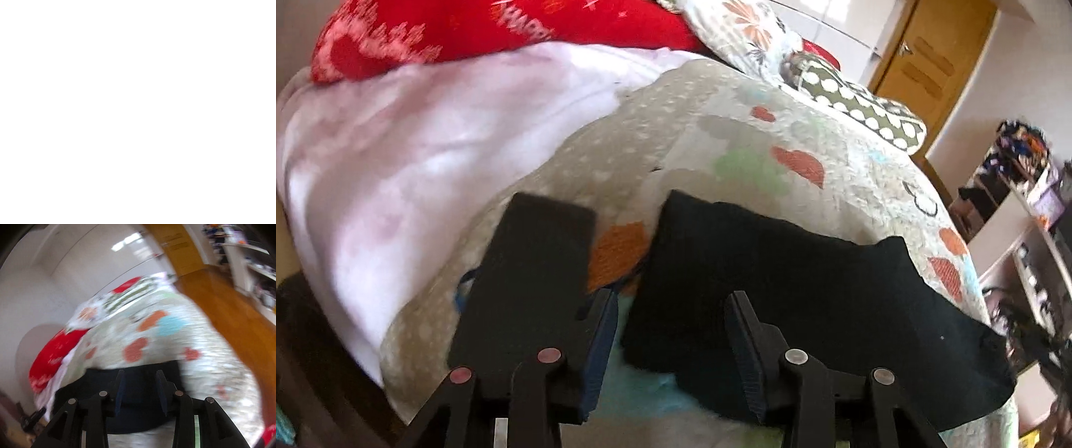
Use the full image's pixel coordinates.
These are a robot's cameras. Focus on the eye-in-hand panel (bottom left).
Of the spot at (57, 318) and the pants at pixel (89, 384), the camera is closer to the pants at pixel (89, 384).
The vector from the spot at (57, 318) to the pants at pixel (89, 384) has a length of 85 in.
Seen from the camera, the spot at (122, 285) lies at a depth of 43 in.
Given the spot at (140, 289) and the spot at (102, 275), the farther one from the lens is the spot at (102, 275).
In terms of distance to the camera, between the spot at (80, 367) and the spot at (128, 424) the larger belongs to the spot at (80, 367).
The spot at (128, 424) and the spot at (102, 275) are 93 in apart.
